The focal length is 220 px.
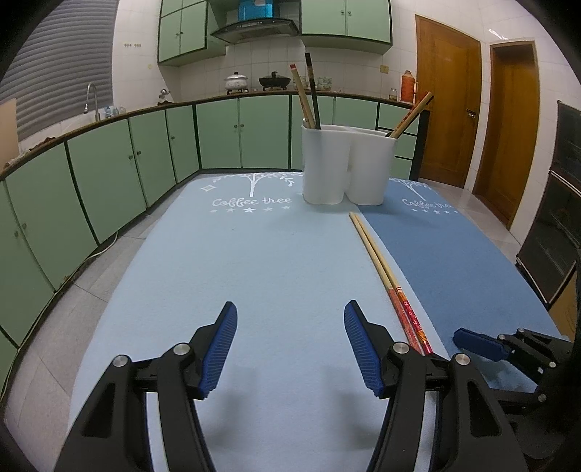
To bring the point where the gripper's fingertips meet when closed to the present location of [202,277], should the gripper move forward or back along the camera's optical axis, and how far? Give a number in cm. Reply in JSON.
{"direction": "forward", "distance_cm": 8.9}

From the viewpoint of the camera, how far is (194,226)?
30.0 centimetres

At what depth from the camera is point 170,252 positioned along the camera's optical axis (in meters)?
0.252

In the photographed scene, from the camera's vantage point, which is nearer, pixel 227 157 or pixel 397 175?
pixel 397 175

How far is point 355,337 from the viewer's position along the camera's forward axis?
0.100 m

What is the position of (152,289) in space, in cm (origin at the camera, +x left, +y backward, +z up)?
(14.6, -20.1, -4.5)

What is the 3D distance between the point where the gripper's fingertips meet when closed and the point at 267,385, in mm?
64

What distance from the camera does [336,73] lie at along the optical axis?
1.742 metres

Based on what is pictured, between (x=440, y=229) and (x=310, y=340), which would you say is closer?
(x=310, y=340)

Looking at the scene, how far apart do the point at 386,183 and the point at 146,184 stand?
1.600 m

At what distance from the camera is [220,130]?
5.984ft

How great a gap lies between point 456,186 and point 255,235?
9.703ft

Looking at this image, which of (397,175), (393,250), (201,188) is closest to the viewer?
(393,250)

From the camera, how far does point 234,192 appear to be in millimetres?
390

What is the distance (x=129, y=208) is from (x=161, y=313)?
1464 millimetres

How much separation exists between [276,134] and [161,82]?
1.576 metres

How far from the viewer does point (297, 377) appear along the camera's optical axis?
139 millimetres

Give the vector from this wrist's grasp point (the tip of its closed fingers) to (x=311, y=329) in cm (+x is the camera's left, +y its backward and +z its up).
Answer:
(-1.8, -4.3, -3.3)

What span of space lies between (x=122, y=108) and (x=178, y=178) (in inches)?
37.29

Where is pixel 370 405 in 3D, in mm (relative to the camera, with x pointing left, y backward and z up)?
(-56, -118, -109)

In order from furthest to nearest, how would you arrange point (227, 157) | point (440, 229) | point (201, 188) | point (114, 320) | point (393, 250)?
1. point (227, 157)
2. point (201, 188)
3. point (440, 229)
4. point (393, 250)
5. point (114, 320)

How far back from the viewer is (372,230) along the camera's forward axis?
0.975 feet

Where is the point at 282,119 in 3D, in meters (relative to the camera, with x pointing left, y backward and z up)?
(0.066, -1.690, 1.096)

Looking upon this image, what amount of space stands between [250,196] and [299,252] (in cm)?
17.2

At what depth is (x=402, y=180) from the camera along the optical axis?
479mm

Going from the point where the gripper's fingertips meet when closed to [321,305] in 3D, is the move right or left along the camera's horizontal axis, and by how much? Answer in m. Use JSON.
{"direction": "right", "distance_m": 0.028}
